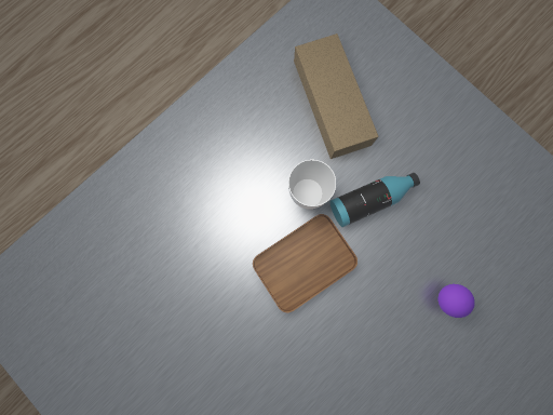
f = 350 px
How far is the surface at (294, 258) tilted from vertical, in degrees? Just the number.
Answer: 90
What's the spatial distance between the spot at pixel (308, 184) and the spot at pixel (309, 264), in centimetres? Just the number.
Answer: 17
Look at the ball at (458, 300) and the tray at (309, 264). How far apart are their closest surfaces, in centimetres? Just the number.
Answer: 18
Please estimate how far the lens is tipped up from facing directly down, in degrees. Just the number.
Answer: 9
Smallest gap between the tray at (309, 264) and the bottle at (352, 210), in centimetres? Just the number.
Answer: 1
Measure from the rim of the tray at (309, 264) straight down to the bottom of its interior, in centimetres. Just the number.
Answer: 2
